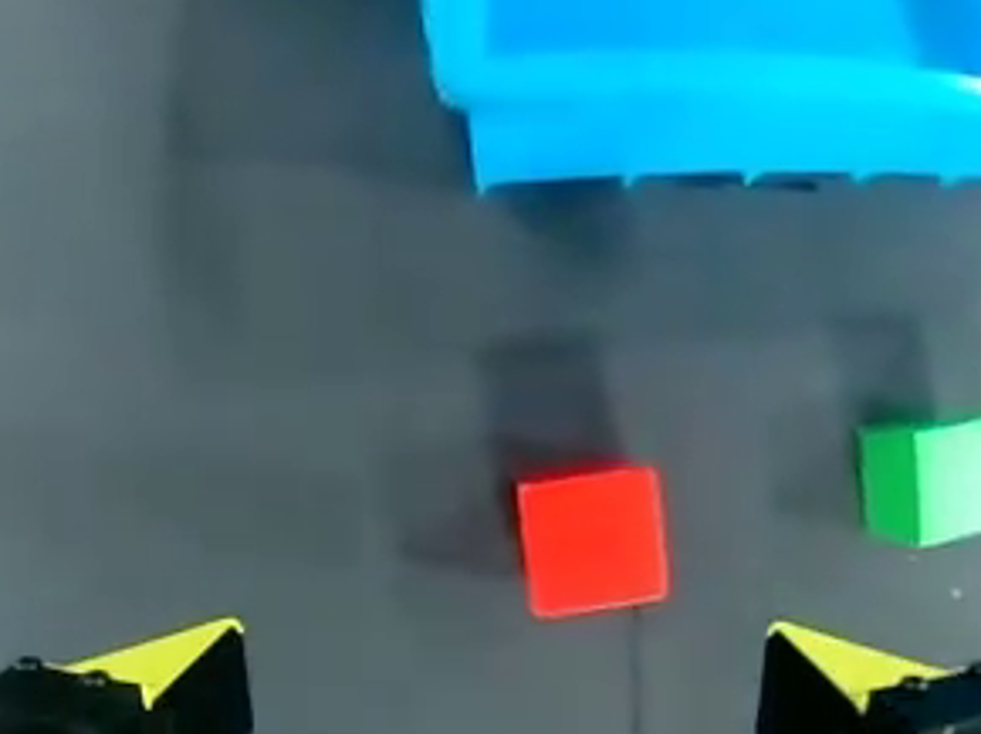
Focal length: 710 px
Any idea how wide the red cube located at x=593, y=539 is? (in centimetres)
3.1 cm

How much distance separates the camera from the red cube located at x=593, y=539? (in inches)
5.8 in

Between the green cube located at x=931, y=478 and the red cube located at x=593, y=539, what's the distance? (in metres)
0.084 m

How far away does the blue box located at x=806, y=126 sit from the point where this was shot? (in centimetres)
13.6 cm

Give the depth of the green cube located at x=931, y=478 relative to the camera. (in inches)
5.8 in

